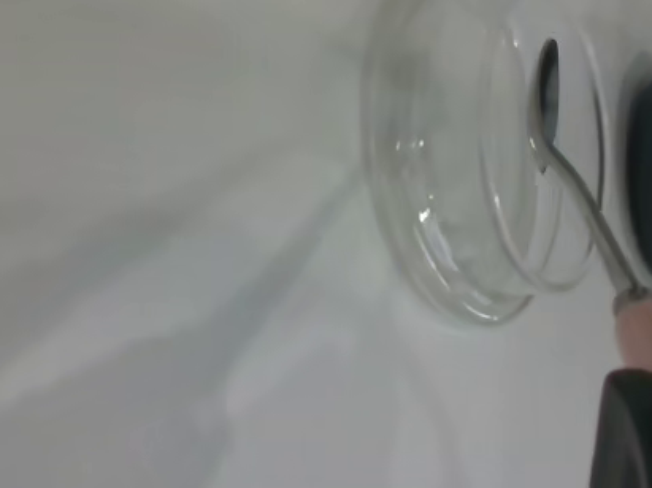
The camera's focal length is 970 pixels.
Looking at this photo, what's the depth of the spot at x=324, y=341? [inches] 7.4
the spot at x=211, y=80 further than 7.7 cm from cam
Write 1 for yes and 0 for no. 1
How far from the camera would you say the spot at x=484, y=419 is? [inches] 9.5
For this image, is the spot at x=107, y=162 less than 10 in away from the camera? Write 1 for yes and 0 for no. 1
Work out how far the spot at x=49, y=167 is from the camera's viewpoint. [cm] 13.8
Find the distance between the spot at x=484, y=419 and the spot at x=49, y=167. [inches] 5.6
